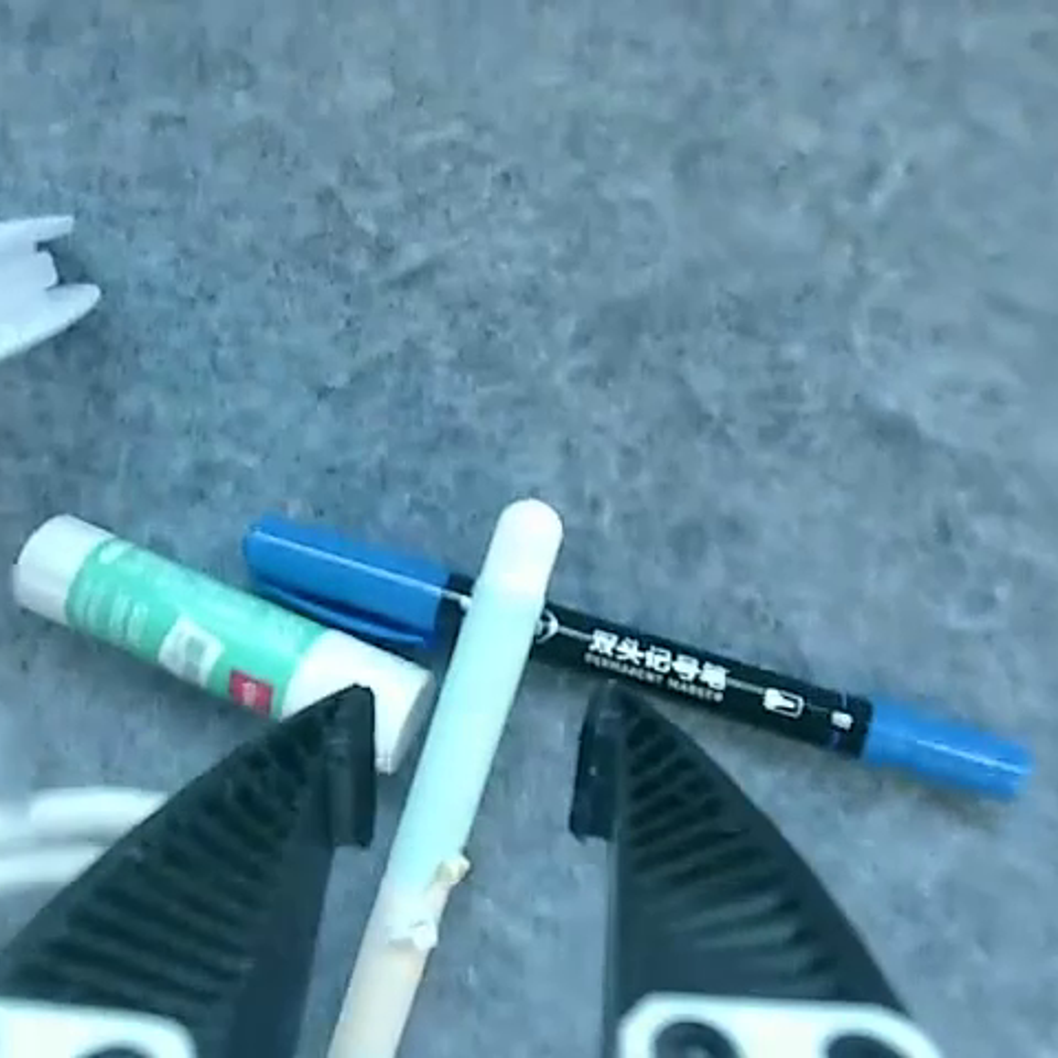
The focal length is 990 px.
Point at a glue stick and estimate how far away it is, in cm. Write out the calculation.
Position in the image: (192, 635)
Edge pixels: (22, 546), (418, 726)
Apparent span = sqrt((418 - 22)^2 + (726 - 546)^2) = 435 px
True span ≈ 8.3 cm
Depth = focal length * true span / apparent span = 990 * 8.3 / 435 = 18.9 cm
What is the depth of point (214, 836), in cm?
9.9
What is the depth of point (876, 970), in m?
0.08
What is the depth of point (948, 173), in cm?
17.0
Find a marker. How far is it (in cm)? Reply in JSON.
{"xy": [600, 649], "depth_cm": 17.3}
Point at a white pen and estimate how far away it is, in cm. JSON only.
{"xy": [457, 706], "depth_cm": 16.9}
